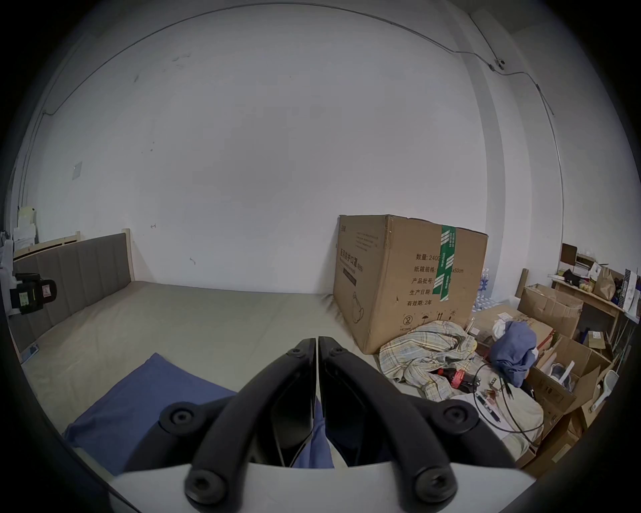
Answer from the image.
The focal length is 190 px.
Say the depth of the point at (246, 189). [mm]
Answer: Approximately 1016mm.
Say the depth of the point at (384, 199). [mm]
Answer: Approximately 1150mm.
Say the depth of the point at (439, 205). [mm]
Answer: Approximately 1226mm.
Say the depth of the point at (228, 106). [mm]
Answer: Approximately 871mm.
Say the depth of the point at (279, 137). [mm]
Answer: Approximately 977mm.
